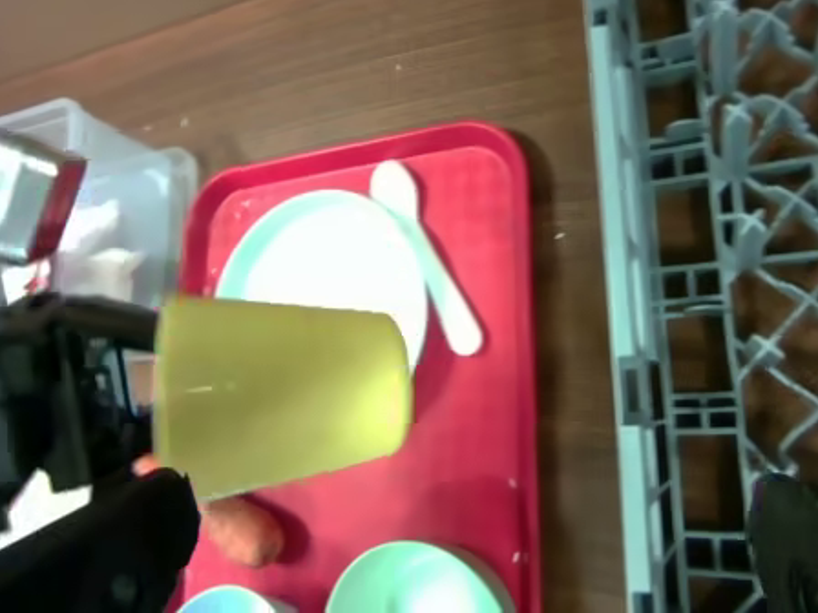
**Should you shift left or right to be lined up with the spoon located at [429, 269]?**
Left.

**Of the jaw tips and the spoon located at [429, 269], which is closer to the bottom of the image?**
The jaw tips.

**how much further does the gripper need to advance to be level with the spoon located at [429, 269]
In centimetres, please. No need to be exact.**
Approximately 30 centimetres.

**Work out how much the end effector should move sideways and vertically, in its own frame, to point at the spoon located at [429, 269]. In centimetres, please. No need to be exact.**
Left 3 centimetres; down 9 centimetres.

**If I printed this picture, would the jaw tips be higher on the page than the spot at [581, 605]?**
Yes.

